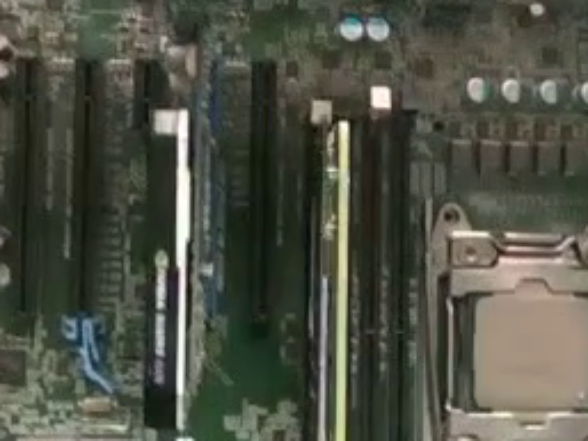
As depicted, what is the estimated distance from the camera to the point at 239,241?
320 millimetres

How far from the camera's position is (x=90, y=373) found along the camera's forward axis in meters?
0.30

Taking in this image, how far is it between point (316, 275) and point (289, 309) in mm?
17

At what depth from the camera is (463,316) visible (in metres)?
0.32

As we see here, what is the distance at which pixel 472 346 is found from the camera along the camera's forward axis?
12.56 inches

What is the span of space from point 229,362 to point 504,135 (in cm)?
12.7

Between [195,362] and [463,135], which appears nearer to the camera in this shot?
[195,362]

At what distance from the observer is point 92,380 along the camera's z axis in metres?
0.32

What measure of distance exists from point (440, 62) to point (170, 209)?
0.13 metres

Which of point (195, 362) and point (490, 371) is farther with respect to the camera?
point (490, 371)

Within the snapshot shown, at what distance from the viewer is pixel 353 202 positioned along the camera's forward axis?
0.32 m

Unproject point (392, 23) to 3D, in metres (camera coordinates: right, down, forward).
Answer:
(0.035, -0.071, 0.325)

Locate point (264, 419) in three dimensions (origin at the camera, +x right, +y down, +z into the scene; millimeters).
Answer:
(-11, 70, 321)

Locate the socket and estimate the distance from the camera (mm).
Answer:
[529,353], 320 mm

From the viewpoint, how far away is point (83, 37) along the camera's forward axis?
12.48 inches

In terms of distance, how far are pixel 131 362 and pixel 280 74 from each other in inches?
4.49

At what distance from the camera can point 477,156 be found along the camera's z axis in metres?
0.33
